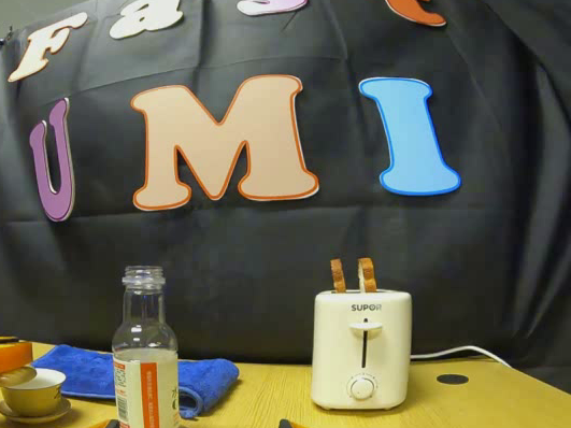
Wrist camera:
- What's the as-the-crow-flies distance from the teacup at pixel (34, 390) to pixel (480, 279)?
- Approximately 72.0cm
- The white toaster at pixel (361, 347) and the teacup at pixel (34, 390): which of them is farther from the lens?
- The white toaster
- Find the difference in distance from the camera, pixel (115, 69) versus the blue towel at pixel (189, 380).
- Approximately 33.6cm
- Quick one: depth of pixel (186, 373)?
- Approximately 41.0cm
